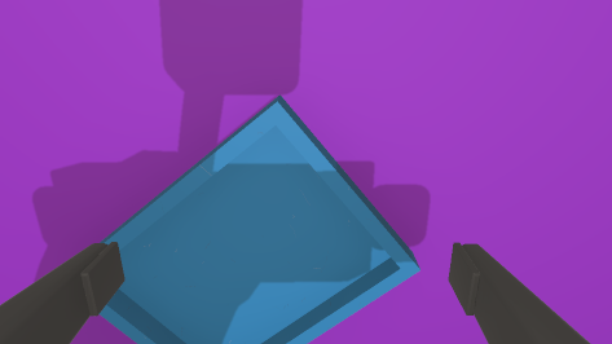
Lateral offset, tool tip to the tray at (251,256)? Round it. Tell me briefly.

Looks like 0.02 meters left.

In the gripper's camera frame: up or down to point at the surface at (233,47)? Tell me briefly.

Nudge it up.

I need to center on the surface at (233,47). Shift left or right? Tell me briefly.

Going by the photo, left.

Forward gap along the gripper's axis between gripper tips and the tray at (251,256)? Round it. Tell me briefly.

I'd say 0.05 meters.

